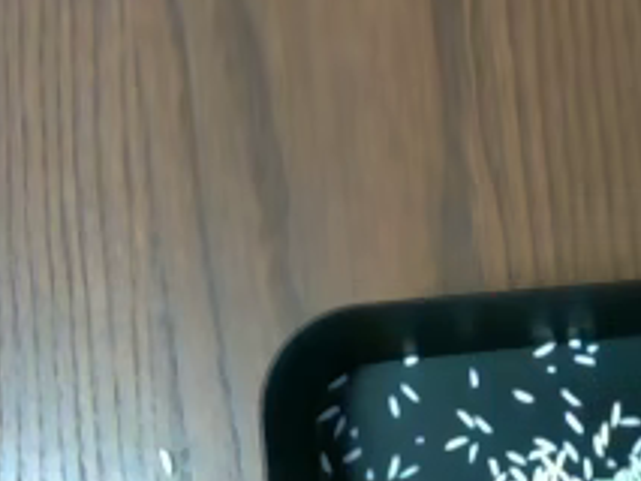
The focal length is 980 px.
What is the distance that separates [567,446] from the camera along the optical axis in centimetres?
27.1

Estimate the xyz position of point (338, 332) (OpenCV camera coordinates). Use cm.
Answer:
(0.5, 2.4, 25.8)

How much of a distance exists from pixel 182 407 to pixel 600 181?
0.452 feet

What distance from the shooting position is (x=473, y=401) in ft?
0.907

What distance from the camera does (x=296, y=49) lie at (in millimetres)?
307

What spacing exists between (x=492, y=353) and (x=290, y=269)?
6.2 cm

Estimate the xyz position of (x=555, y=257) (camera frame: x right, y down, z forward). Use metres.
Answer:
(0.069, 0.004, 0.287)

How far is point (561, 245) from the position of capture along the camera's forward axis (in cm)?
28.8

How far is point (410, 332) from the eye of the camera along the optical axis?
0.267 meters

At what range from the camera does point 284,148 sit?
0.301m

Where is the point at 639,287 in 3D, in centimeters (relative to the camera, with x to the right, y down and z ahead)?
(8.5, 1.2, 25.3)

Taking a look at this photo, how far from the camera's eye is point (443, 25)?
306mm

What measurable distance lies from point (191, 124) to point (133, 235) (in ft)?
0.118

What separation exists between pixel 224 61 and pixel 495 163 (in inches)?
3.30

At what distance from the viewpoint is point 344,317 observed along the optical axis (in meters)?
0.254

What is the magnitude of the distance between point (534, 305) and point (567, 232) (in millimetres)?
40

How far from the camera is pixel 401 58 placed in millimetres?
304

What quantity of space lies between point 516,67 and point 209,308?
116mm
